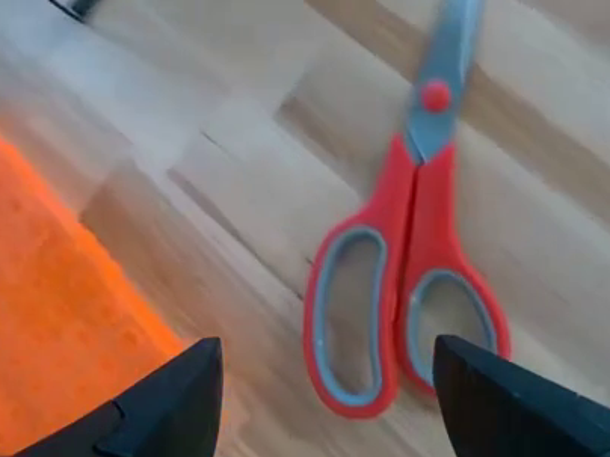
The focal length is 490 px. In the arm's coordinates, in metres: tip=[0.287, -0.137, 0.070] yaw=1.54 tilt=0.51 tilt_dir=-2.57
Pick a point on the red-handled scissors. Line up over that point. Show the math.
Red-handled scissors: at (408, 287)
Spot straight below the gripper: (378, 336)
Gap right in the image ≈ 0.010 m
Gap up in the image ≈ 0.018 m
Image right, in the arm's axes = (cos(yaw), sin(yaw)) = (cos(1.54), sin(1.54)) = (0.031, 1.000)
Image up, in the arm's axes = (-sin(yaw), cos(yaw)) = (-1.000, 0.031)
Move = gap right * image right + gap up * image up = 0.010 * (0.031, 1.000) + 0.018 * (-1.000, 0.031) = (-0.018, 0.011) m
Target = tip + move = (0.287, -0.137) + (-0.018, 0.011) = (0.269, -0.126) m
Length of the move = sqrt((-0.018)^2 + 0.011^2) = 0.021 m
Lined up to begin with (within 0.02 m)? 0.021 >= 0.02, so no
